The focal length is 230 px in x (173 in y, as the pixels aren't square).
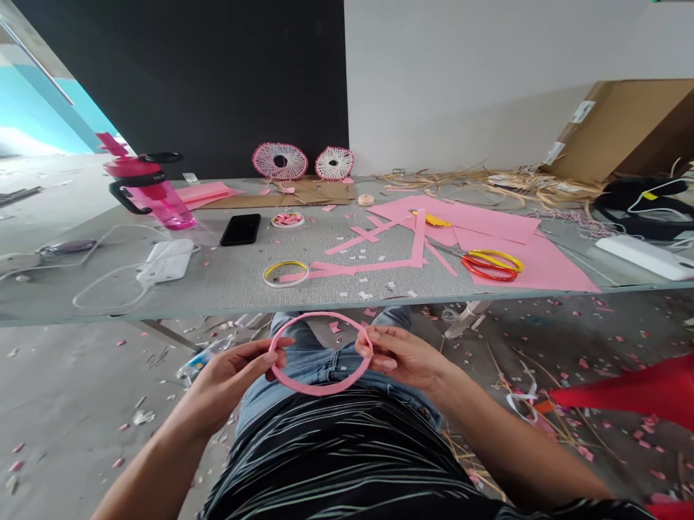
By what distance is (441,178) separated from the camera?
89.3cm

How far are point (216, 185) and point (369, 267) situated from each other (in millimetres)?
824

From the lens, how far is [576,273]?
1.425 feet

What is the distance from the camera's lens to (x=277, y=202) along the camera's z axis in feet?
2.478

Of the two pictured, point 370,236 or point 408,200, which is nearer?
point 370,236

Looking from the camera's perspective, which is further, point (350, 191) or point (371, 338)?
point (350, 191)

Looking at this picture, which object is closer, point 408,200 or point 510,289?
point 510,289

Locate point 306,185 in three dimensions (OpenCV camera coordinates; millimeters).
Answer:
(-152, -380, 879)

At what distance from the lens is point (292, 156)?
2.894ft

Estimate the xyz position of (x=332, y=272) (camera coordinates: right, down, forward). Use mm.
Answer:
(-27, 32, 454)

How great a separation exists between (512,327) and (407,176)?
3.985 feet

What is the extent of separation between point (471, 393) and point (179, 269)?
0.551m

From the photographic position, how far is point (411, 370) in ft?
0.950

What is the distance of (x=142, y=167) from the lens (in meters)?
0.498

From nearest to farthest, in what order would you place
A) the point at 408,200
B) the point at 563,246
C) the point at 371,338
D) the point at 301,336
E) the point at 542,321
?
the point at 371,338
the point at 563,246
the point at 301,336
the point at 408,200
the point at 542,321

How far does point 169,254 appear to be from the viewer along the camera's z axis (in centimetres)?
48.9

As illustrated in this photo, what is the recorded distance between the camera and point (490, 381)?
3.206 feet

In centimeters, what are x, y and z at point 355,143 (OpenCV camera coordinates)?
(3.8, -61.5, 90.3)

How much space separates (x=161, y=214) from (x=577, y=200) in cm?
124.0

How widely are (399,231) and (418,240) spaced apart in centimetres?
6.4

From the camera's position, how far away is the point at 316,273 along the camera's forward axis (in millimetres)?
456

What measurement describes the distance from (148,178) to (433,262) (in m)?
0.655

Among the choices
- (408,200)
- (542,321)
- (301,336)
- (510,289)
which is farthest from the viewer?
(542,321)
